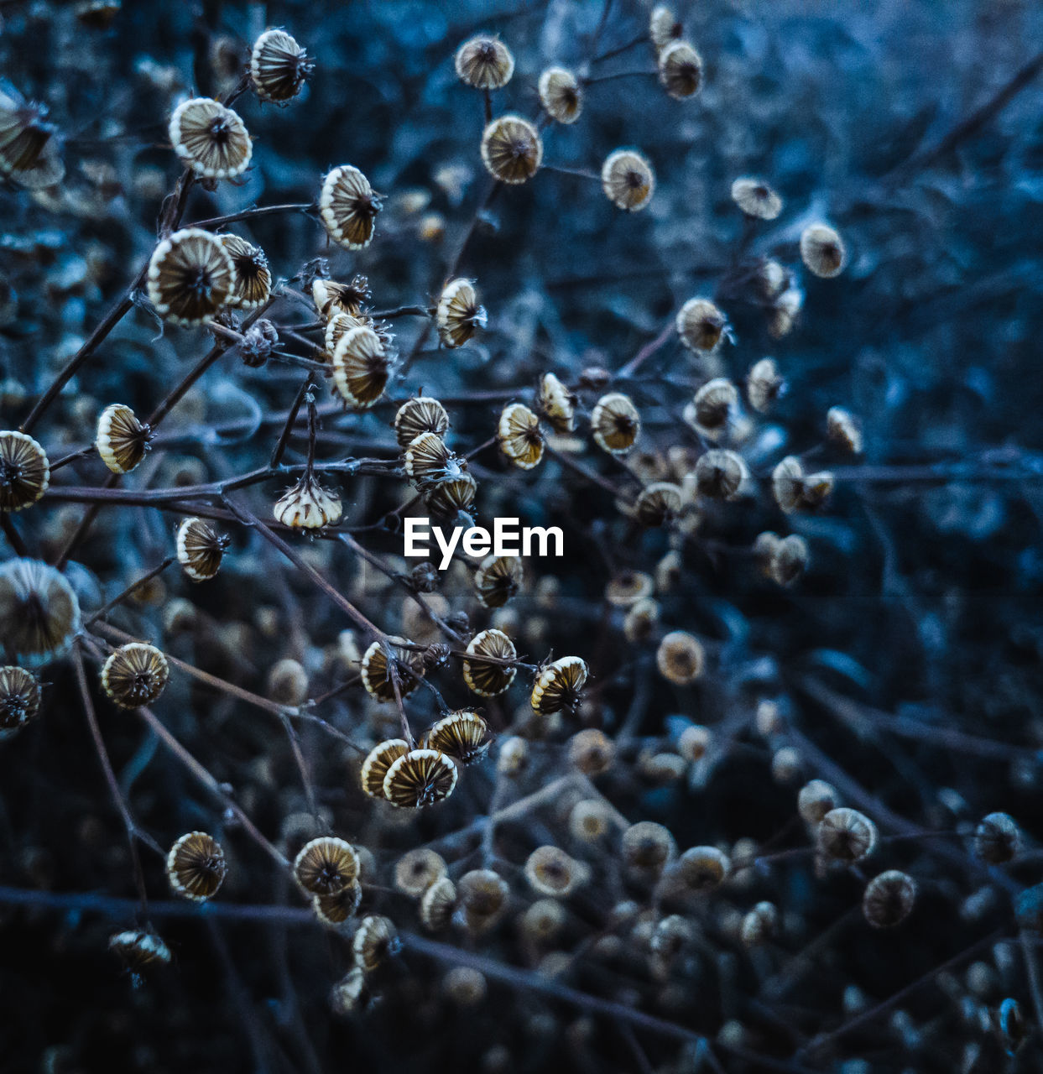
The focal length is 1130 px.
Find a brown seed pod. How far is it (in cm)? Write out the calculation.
Position in the image: (190, 276)
Edge pixels: (177, 323), (202, 230)
Size in pixels = sqrt((202 - 177)^2 + (323 - 230)^2) = 96 px
Actual size ≈ 1.0 cm
Depth = focal length * actual size / size in pixels = 1130 * 1.0 / 96 = 11.8 cm
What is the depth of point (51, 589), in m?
0.117
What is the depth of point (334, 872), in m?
0.140
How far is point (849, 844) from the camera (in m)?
0.167
